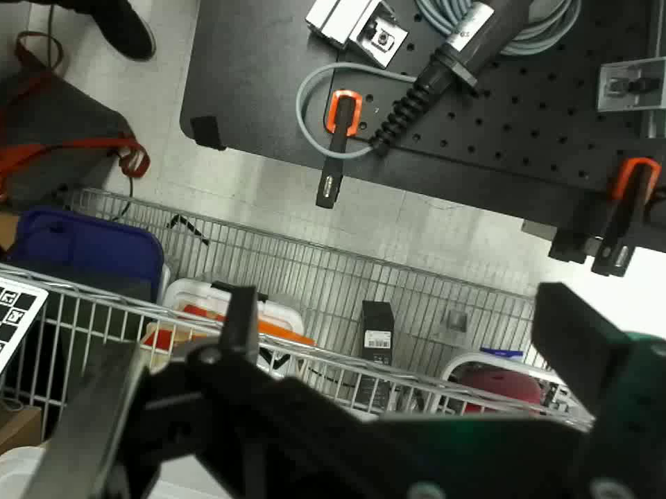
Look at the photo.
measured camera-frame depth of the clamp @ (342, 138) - 480 millimetres
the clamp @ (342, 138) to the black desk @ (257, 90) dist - 101 millimetres
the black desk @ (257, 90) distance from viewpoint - 500 millimetres
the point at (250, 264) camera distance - 1426 millimetres
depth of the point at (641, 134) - 472 millimetres
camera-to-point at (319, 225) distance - 1414 millimetres
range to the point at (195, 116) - 510 millimetres
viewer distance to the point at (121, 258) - 1172 millimetres
